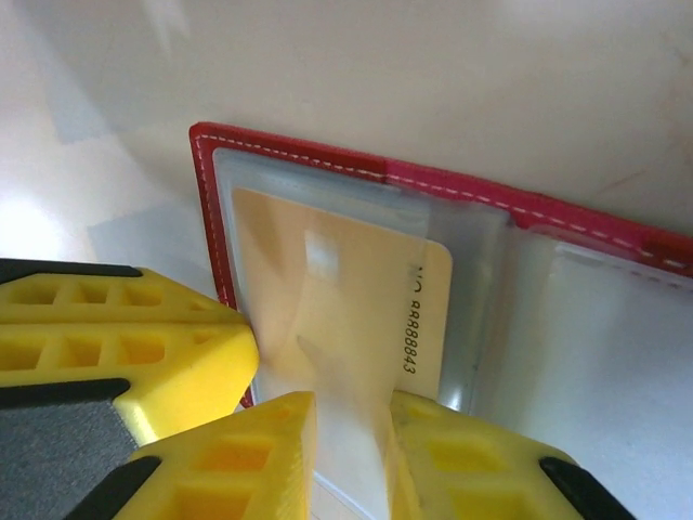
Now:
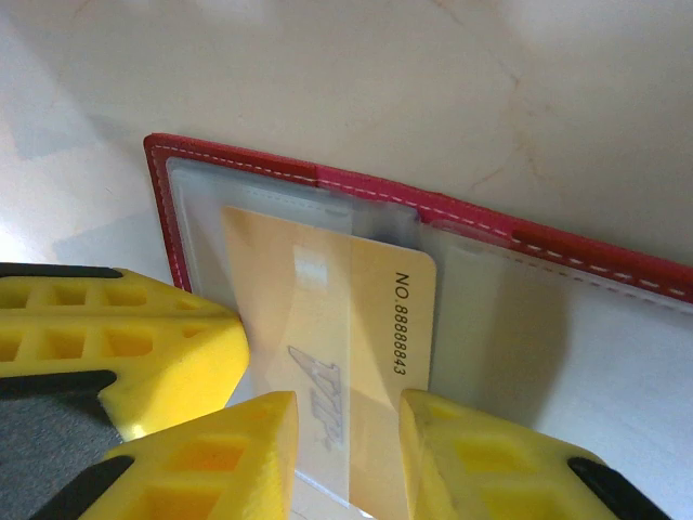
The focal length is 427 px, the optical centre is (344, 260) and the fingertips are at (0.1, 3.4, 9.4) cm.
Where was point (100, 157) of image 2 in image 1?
[142, 144]
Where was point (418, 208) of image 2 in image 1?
[511, 210]
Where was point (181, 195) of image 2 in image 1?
[228, 187]
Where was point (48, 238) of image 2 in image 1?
[83, 222]
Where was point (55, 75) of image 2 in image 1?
[98, 60]
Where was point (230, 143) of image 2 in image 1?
[286, 133]
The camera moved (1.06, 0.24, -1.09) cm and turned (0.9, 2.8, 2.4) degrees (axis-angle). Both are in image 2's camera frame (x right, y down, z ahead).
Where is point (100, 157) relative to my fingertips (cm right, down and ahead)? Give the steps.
Same point in image 1: (142, 144)
Lens distortion: small, but the shift is too small to rely on once the turn is undone
Estimated depth ≈ 14.8 cm
Right of the camera = (x - centre x) · depth / focal length = (100 - 344) · 14.8 / 427 = -8.5 cm
Down from the camera = (y - centre y) · depth / focal length = (157 - 260) · 14.8 / 427 = -3.6 cm
From the fingertips = (right, down, depth) - fingertips = (-8.5, -3.6, 14.8) - (0.1, 3.4, 9.4) = (-8.6, -7.0, 5.4) cm
Would closing now pinch that exact spot? no
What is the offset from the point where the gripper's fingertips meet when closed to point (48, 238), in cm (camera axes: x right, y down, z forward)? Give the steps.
Same point in image 1: (83, 222)
Lens distortion: small
Corrected for the turn = (83, 222) rotated by (-0.9, -2.8, -2.4) degrees = (52, 239)
Shift in x = 52 - 48 = 4 px, too small to triangulate
Estimated depth ≈ 21.8 cm
Right of the camera ≈ -15.3 cm
Down from the camera ≈ -1.1 cm
From the fingertips = (right, down, depth) - fingertips = (-15.3, -1.1, 21.8) - (0.1, 3.4, 9.4) = (-15.4, -4.5, 12.4) cm
Would closing now pinch that exact spot? no
